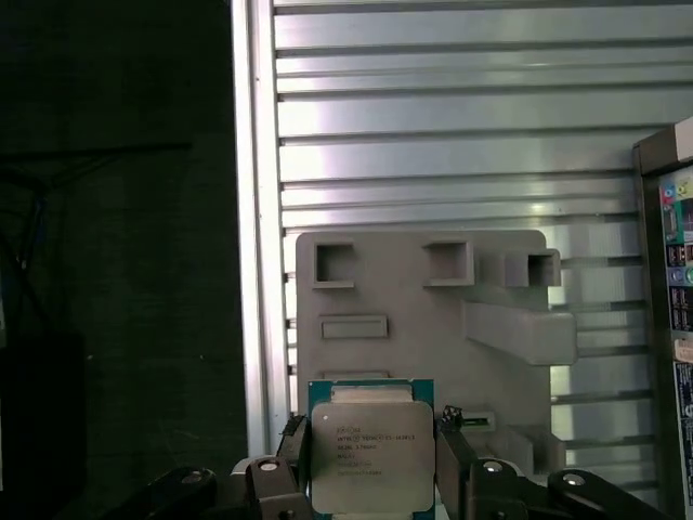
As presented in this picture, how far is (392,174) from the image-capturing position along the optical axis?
0.379 m

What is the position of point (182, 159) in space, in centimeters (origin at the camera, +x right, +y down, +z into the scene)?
(-46.0, -30.0, 120.8)

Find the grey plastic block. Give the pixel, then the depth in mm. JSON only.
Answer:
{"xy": [422, 314], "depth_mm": 368}

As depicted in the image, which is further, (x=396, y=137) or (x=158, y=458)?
(x=158, y=458)

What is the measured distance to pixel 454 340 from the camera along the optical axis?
368mm

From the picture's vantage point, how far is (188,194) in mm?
1205

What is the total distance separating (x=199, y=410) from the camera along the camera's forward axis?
1181mm

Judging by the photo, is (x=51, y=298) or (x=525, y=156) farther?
(x=51, y=298)

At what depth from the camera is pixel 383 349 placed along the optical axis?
36.6 centimetres

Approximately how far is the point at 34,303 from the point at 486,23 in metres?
1.240

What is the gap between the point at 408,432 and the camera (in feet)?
0.486

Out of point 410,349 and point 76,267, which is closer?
point 410,349

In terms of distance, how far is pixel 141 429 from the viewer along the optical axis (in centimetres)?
117.7

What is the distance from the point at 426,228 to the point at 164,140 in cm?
106.5

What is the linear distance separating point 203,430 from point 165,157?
2.528 ft

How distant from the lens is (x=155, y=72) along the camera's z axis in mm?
1216

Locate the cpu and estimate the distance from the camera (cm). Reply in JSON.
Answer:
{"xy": [370, 449], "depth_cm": 14.8}

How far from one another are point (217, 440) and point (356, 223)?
1.021 meters

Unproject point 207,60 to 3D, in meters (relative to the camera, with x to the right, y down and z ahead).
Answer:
(-0.394, -0.589, 1.219)
